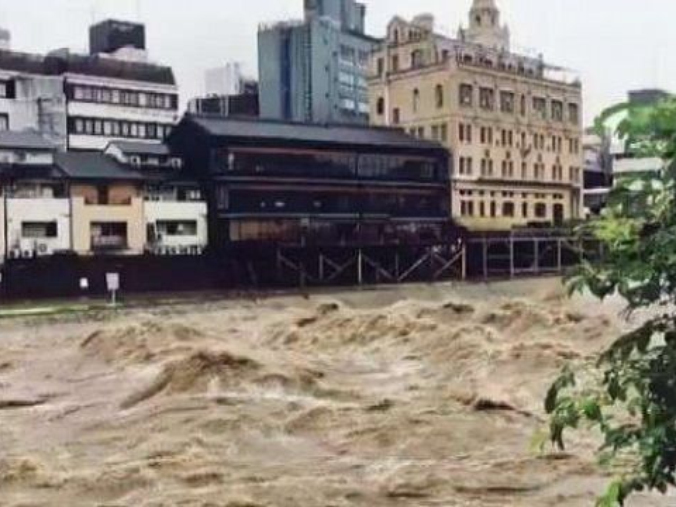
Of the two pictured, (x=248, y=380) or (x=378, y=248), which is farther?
(x=378, y=248)

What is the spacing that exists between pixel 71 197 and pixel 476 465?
4191 centimetres

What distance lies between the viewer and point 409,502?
11352mm

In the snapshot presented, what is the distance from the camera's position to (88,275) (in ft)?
166

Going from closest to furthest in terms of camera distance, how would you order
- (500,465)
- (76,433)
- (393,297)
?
(500,465) → (76,433) → (393,297)

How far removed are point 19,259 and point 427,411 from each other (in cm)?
3610

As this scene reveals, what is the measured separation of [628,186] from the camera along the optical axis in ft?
11.2

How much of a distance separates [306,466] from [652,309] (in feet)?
33.8

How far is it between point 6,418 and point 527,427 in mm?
10050

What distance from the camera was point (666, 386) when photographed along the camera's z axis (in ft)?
10.9

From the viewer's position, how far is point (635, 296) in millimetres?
3371

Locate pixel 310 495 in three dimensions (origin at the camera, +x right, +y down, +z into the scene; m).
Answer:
(-0.33, 2.93, 11.82)

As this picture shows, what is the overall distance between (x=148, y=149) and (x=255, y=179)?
6.33 m

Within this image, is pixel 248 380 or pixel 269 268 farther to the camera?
pixel 269 268

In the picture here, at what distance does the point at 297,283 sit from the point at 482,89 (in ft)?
74.5

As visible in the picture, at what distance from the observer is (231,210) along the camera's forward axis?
55896mm

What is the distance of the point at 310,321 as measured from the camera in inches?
1501

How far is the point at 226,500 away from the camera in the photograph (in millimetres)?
11445

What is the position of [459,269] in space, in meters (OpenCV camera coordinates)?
(8.57, 1.14, 68.27)

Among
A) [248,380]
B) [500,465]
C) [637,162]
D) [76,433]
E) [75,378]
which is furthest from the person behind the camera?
[75,378]

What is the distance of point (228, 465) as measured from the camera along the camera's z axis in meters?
13.6

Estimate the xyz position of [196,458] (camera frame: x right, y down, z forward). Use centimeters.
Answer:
(-200, 289, 1377)
